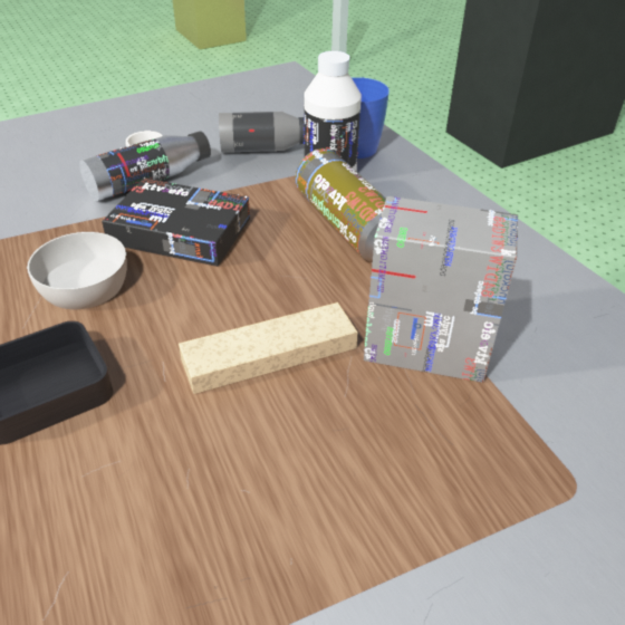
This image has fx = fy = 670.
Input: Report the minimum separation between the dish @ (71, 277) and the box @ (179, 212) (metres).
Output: Approximately 0.019 meters.
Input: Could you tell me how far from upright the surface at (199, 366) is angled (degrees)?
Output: Approximately 90°.
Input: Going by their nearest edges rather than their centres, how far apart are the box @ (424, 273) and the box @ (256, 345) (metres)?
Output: Approximately 0.008 meters.
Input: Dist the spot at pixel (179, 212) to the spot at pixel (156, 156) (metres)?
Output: Approximately 0.099 meters.
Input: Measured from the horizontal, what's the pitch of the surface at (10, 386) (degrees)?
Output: Approximately 0°.
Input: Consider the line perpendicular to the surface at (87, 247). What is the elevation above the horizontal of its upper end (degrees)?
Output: Approximately 13°.
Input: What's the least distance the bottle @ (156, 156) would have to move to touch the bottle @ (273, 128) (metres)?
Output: Approximately 0.017 meters.
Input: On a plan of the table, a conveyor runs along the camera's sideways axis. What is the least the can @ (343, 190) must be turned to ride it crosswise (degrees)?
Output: Approximately 28°.
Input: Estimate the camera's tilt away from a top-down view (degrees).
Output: Approximately 48°.
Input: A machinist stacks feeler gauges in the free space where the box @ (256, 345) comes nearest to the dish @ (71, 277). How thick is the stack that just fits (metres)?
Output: Approximately 0.095 meters.
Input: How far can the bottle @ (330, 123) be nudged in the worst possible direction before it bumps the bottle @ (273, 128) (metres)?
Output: Approximately 0.015 meters.
